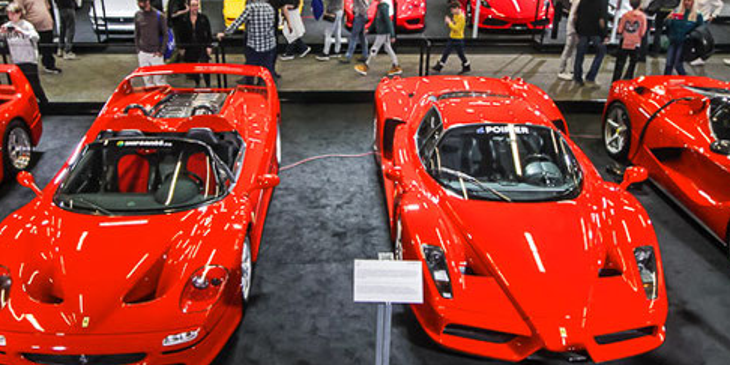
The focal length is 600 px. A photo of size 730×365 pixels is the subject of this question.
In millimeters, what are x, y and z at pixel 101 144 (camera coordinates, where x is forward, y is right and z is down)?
(4347, -1982, -282)

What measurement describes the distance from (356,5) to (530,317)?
6.93 m

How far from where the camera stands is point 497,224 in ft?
13.3

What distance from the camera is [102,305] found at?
10.8 feet

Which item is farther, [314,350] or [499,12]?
[499,12]

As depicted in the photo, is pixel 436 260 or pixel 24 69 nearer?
pixel 436 260

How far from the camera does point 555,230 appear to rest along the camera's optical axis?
402 centimetres

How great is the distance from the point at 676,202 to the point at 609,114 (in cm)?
161

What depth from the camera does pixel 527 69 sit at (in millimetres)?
10087

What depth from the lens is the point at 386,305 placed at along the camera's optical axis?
2.69 meters

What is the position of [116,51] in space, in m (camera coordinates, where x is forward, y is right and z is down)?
(10.43, -4.49, -2.36)

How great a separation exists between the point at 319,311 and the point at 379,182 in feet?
7.39

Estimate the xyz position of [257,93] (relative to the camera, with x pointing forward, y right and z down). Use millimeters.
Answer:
(6133, -1124, -926)

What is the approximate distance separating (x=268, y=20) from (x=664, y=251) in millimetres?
5396

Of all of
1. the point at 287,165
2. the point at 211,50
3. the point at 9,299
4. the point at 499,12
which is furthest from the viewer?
the point at 499,12

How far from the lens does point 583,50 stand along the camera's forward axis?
9.08 metres

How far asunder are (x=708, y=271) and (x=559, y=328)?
234 centimetres

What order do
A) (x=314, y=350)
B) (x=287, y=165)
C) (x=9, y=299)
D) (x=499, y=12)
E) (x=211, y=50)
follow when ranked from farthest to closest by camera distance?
1. (x=499, y=12)
2. (x=211, y=50)
3. (x=287, y=165)
4. (x=314, y=350)
5. (x=9, y=299)

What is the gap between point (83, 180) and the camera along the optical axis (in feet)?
13.9

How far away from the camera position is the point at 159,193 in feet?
13.7

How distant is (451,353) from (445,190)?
1.15 metres

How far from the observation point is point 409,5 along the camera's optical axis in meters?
11.6
